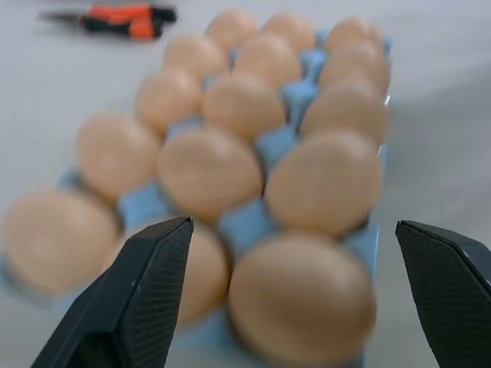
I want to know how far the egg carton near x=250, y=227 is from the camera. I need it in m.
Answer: Approx. 0.128 meters.
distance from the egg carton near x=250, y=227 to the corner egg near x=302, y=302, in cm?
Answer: Approx. 4.2 centimeters.
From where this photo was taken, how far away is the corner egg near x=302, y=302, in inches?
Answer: Approx. 3.7 inches.
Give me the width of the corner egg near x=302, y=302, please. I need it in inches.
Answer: Approx. 1.7 inches.
